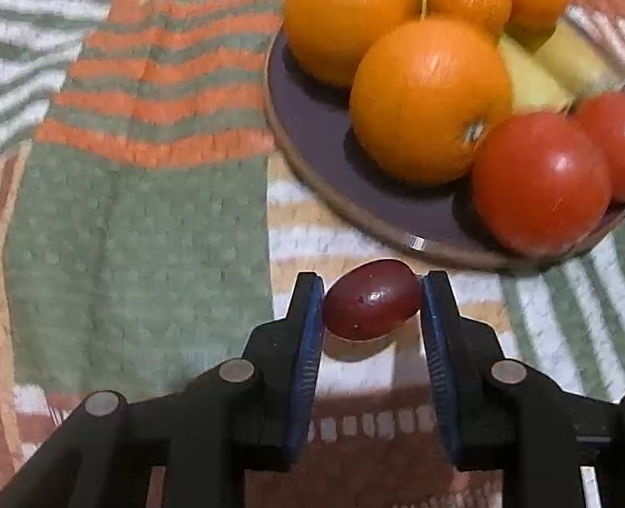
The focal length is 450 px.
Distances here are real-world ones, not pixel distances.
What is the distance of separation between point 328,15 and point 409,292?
0.11 metres

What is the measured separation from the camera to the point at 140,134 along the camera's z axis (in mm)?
190

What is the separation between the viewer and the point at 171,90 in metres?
0.20

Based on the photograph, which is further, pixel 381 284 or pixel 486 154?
pixel 486 154

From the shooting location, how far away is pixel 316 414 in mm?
143

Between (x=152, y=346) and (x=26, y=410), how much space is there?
59 millimetres

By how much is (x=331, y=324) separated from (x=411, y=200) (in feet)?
0.24

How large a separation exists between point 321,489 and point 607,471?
0.09m

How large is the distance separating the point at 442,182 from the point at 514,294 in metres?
0.05

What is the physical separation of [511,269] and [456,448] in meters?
0.11

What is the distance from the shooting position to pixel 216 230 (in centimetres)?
16.9

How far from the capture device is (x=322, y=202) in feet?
0.57

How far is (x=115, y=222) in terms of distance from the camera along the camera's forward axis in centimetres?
16.8

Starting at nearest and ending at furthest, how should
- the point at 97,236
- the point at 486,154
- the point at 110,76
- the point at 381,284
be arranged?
the point at 381,284 < the point at 486,154 < the point at 97,236 < the point at 110,76

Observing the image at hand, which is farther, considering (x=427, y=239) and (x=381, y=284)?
(x=427, y=239)

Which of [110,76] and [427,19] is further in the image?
[110,76]

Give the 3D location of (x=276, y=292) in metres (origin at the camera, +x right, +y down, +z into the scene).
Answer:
(-0.013, 0.014, 0.160)

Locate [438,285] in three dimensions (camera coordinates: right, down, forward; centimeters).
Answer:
(3.1, 0.8, 11.0)

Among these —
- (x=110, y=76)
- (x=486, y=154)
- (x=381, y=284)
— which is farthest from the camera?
(x=110, y=76)

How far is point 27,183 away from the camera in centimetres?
16.0

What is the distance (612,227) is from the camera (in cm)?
15.9

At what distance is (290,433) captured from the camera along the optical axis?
77 millimetres

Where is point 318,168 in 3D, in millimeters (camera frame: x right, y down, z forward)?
(2, -32, 169)
